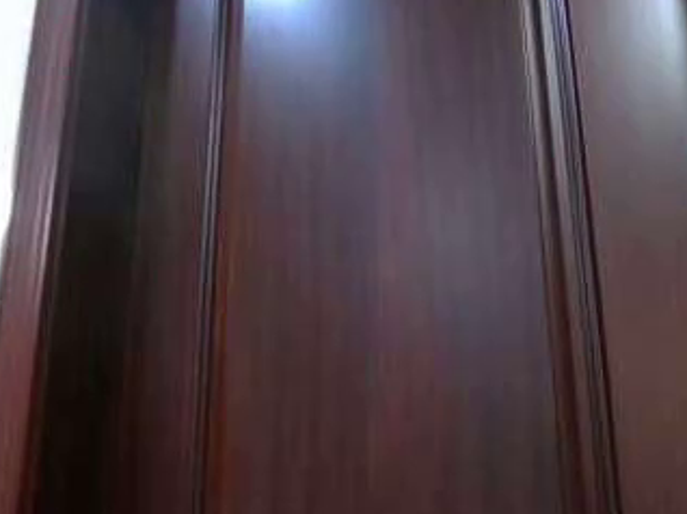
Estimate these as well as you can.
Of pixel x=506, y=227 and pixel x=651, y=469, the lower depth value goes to pixel x=651, y=469.
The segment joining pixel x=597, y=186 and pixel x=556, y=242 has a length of five centimetres.
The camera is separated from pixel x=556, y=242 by sixty-three centimetres.
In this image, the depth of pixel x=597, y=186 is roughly sixty-three centimetres.
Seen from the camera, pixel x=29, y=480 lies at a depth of seventy-one centimetres.
